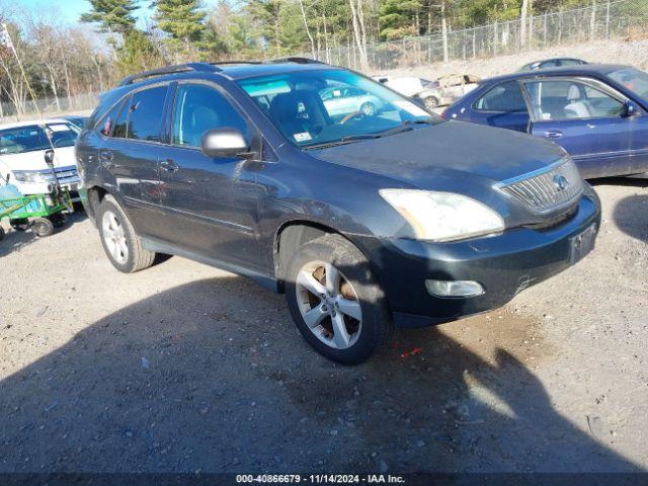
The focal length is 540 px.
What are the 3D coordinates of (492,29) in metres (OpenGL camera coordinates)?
(11.01, 13.92, -35.19)

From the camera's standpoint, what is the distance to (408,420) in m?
2.83

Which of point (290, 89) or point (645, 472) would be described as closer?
point (645, 472)

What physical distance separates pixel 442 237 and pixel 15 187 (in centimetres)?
701

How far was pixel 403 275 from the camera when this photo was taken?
2.87 meters

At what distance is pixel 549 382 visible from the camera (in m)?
3.01

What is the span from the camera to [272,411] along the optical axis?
119 inches

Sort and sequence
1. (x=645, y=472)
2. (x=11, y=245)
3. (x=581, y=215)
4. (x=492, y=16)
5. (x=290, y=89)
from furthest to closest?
1. (x=492, y=16)
2. (x=11, y=245)
3. (x=290, y=89)
4. (x=581, y=215)
5. (x=645, y=472)

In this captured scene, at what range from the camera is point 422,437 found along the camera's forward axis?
2695mm

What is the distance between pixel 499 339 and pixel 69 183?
732cm

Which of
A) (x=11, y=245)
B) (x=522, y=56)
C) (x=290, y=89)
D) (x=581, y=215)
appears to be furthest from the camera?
(x=522, y=56)

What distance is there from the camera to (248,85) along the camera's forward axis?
3.88 meters

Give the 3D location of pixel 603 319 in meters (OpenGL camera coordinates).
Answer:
(1.88, -0.51, -3.62)

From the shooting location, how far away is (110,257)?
5.66 m

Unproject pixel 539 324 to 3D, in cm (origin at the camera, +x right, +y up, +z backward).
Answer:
(146, -55, -365)

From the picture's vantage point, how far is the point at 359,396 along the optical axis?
10.1 feet

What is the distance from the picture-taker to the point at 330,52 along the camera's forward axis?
44.8 meters

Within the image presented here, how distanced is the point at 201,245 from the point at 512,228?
2.37m

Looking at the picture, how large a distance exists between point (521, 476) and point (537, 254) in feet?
3.75

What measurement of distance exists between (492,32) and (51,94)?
160 feet

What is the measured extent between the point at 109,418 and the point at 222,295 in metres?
1.66

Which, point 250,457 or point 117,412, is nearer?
point 250,457

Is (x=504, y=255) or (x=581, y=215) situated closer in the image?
(x=504, y=255)
